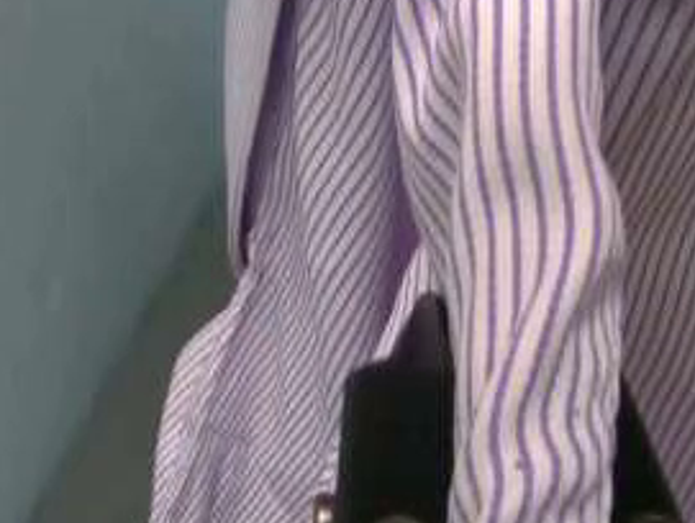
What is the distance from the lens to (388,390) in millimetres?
121

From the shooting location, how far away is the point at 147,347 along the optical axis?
68.8cm

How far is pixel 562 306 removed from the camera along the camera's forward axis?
0.102 meters

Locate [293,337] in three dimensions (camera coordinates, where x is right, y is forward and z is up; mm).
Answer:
(-11, 180, -12)

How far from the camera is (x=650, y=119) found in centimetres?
14.9

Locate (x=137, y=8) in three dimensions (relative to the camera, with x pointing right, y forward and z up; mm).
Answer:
(-168, 691, 151)

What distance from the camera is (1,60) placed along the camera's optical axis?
0.579m

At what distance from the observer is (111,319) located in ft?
2.204

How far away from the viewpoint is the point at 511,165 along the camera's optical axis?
10.6 centimetres

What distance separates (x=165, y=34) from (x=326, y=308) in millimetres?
595

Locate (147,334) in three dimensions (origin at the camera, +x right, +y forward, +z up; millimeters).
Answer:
(-165, 695, -47)

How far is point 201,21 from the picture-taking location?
29.94 inches

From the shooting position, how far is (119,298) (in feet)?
2.231
